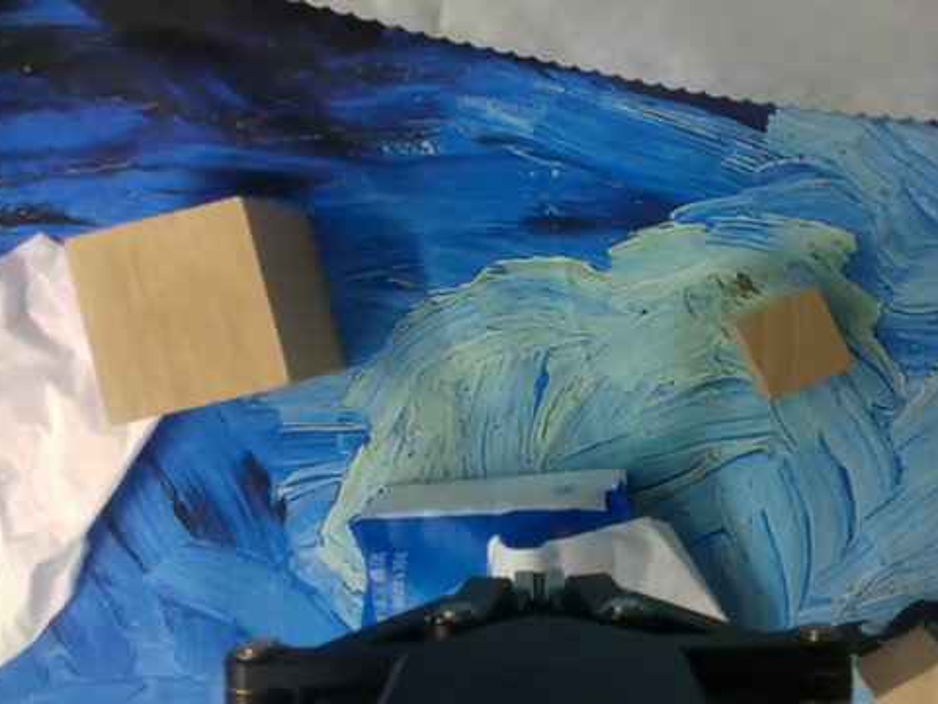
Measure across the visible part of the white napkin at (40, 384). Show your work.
Physical size ≈ 15.0 cm
Endpoints: (40, 235), (40, 632)
Apparent size = 632 − 235 = 397 px
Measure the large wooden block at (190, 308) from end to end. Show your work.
Physical size ≈ 7.8 cm
Endpoints: (89, 334), (324, 275)
Apparent size = √((324 − 89)² + (334 − 275)²) = 242 px
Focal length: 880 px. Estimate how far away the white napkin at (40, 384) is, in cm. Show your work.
Depth = focal length × physical size / apparent size = 880 × 15.0 / 397 = 33.2 cm
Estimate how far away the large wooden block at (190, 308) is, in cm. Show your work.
Depth = focal length × physical size / apparent size = 880 × 7.8 / 242 = 28.4 cm
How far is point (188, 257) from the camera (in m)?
0.272
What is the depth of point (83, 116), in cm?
32.6
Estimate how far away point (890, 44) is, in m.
0.312
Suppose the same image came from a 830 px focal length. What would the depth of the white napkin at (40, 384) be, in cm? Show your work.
Depth = focal length × physical size / apparent size = 830 × 15.0 / 397 = 31.4 cm
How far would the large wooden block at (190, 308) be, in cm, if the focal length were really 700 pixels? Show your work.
Depth = focal length × physical size / apparent size = 700 × 7.8 / 242 = 22.6 cm
